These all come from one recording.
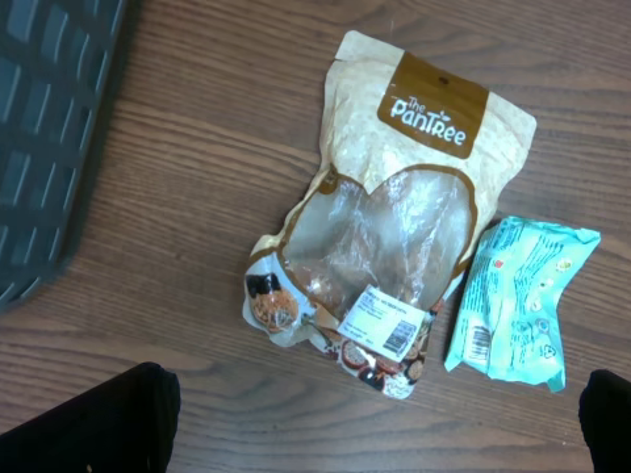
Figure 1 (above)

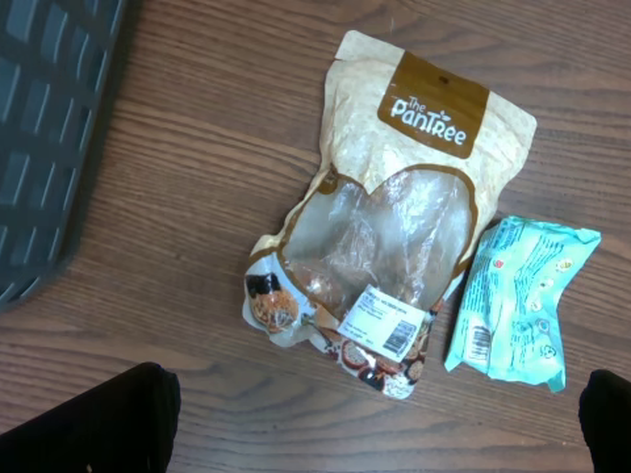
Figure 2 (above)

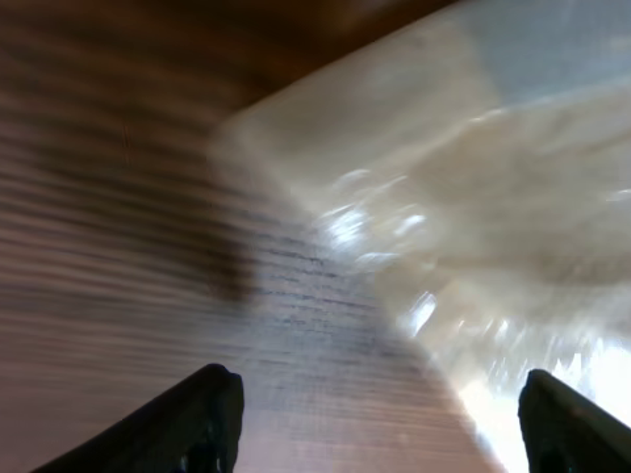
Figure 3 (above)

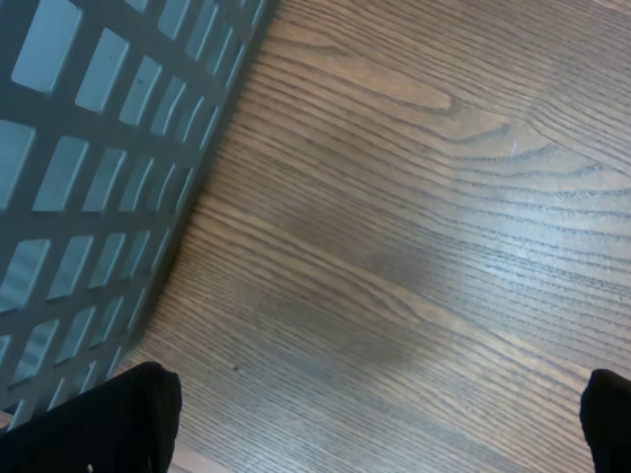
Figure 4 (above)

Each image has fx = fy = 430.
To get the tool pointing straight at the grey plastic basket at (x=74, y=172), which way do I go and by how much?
left by 10.1 cm, then up by 2.9 cm
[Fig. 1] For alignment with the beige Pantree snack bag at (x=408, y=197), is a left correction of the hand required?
no
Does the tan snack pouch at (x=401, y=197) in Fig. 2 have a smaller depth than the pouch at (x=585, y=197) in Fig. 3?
no
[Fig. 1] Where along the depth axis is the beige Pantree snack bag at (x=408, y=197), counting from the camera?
28.0 cm
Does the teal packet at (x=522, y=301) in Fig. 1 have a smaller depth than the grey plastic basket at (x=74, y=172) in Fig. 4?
no
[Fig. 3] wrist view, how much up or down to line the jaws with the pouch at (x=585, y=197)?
up by 3.8 cm
